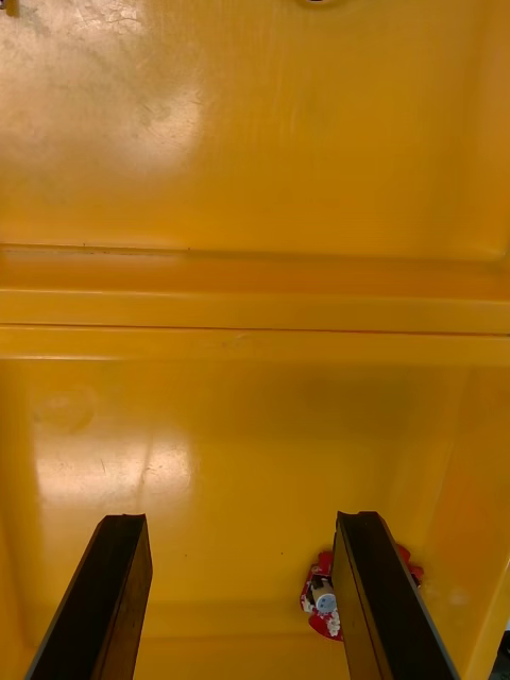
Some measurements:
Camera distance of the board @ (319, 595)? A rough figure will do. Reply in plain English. That's 29 cm.
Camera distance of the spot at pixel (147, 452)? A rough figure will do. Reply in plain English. That's 26 cm.
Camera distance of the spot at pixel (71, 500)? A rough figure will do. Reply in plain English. That's 27 cm.
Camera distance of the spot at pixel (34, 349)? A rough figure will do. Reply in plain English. That's 17 cm.
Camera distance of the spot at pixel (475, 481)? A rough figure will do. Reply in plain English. That's 26 cm.
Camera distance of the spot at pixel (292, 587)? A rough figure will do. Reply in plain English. That's 32 cm.
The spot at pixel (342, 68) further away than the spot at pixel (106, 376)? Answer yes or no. No.
